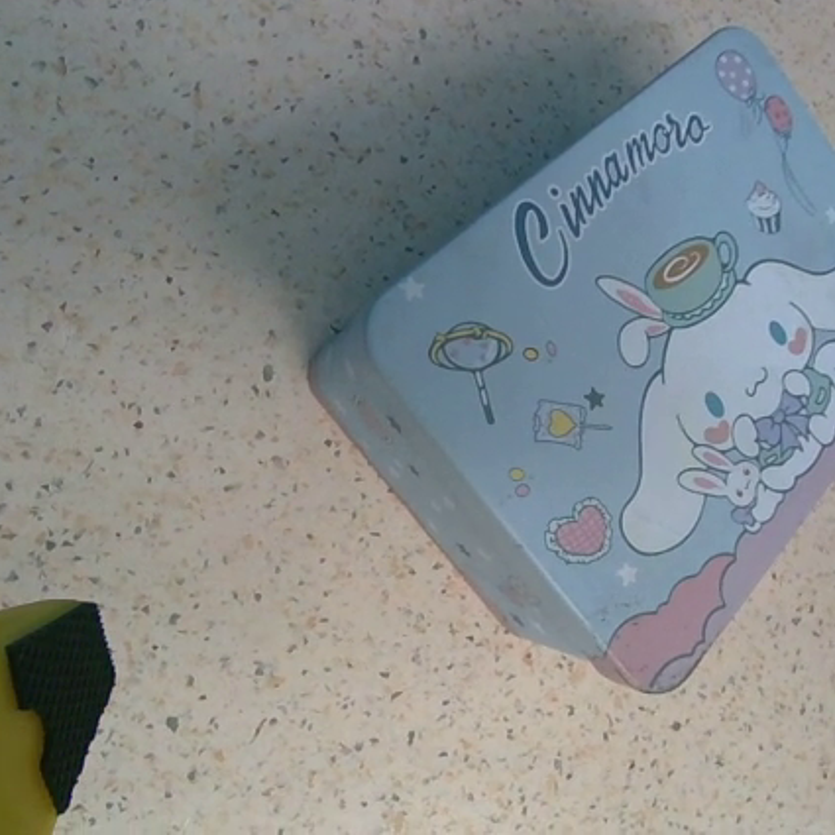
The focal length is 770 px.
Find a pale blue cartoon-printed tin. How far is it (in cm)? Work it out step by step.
Position in the image: (623, 384)
Opposite edges: (515, 189), (791, 535)
Span in pixels = sqrt((791 - 515)**2 + (535 - 189)**2) = 443 px
True span ~ 12.7 cm
Depth = focal length * true span / span in pixels = 770 * 12.7 / 443 = 22.1 cm
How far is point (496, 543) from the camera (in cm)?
20.1
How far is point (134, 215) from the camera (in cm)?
23.5
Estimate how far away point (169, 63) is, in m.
0.247
